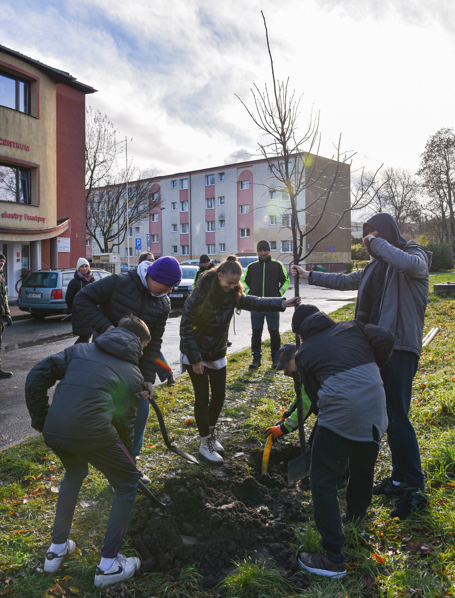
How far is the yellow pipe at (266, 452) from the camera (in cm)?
374.0
